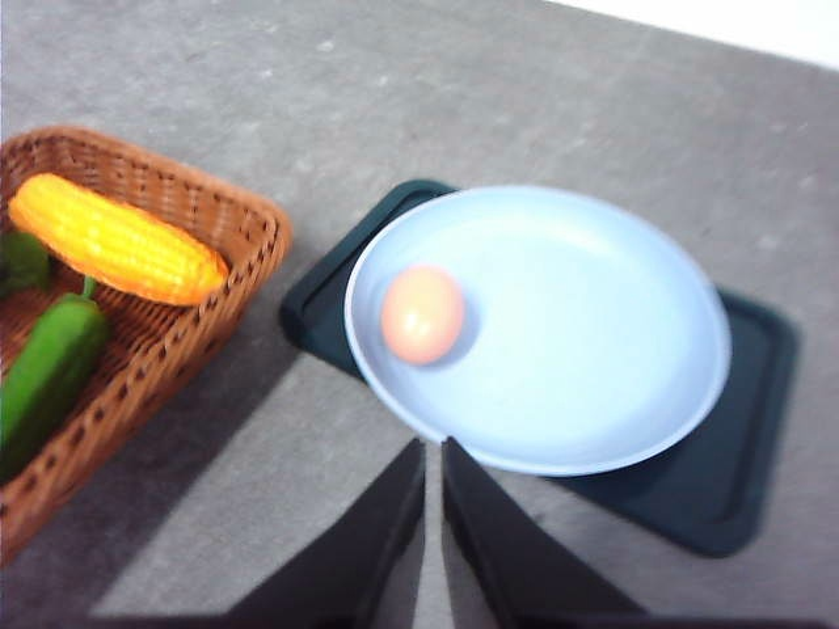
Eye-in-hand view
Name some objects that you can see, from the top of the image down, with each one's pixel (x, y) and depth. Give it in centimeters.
- yellow toy corn: [123, 247], 30.5 cm
- orange egg: [421, 319], 29.1 cm
- light blue plate: [590, 342], 32.6 cm
- brown wicker basket: [152, 350], 25.3 cm
- black tray: [705, 494], 27.7 cm

